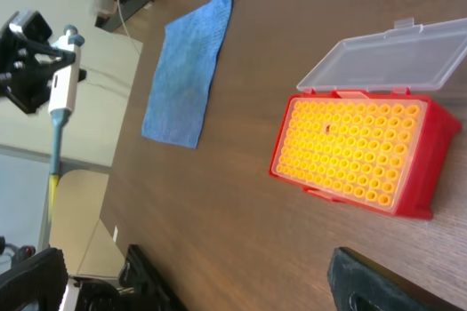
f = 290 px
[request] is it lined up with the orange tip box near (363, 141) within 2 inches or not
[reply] No.
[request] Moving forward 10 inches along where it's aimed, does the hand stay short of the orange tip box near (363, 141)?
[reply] No.
